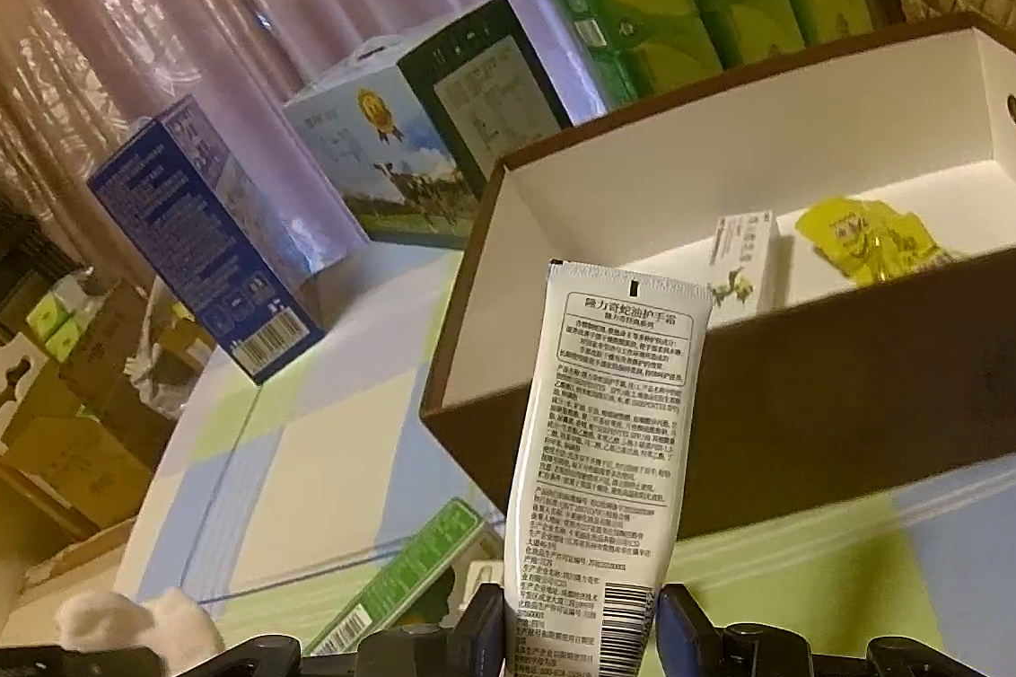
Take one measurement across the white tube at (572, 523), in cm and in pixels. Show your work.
Actual span ≈ 3.1 cm
Edge pixels: (507, 512), (675, 541)
Span in the image = √((675 - 507)² + (541 - 512)²) = 170 px
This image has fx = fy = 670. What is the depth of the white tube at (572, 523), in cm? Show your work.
Distance from the camera = focal length × actual span / span in the image = 670 × 3.1 / 170 = 12.2 cm
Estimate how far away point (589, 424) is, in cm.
12.0
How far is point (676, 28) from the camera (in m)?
0.432
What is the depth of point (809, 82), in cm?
36.0
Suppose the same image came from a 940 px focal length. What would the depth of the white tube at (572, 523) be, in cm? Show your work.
Distance from the camera = focal length × actual span / span in the image = 940 × 3.1 / 170 = 17.1 cm
